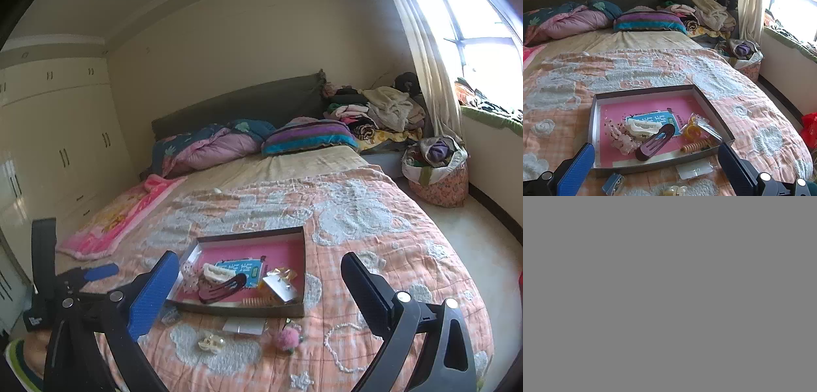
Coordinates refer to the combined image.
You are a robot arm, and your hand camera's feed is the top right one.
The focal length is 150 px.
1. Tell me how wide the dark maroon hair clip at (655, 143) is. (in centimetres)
About 3.4 cm, judging by the image.
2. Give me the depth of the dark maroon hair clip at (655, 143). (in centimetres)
Roughly 30.7 cm.
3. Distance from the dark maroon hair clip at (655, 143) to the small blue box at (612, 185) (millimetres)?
I'd say 126 mm.
